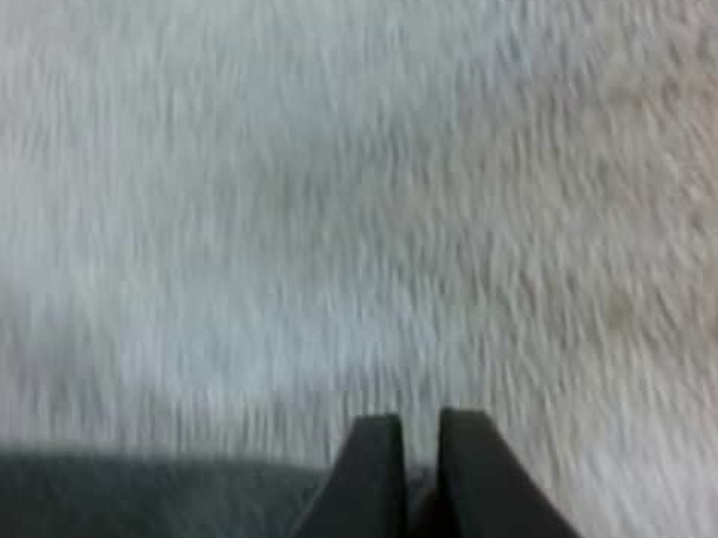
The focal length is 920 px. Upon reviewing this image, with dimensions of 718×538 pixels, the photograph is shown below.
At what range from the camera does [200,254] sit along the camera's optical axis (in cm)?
19.3

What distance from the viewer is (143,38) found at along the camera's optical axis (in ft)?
0.625

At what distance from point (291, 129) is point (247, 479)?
0.241 feet

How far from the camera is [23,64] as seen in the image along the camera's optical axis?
0.197m

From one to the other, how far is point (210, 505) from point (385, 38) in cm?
10.3

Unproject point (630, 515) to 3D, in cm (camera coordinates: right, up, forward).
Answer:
(5.2, -4.7, 17.7)

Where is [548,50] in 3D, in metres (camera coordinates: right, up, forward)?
(0.035, 0.041, 0.173)

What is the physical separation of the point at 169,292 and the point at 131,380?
0.021 metres

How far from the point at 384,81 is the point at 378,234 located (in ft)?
0.098

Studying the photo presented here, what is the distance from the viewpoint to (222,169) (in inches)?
7.47

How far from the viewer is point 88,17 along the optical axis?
0.632 feet

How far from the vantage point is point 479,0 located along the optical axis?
0.175 meters

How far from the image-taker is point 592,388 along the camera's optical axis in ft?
0.580

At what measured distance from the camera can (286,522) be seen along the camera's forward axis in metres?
0.193

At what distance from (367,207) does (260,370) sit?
4.1cm

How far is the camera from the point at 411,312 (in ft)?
0.603

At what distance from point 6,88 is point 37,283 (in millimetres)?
42

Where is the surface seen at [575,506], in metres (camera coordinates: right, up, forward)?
(0.042, -0.046, 0.180)
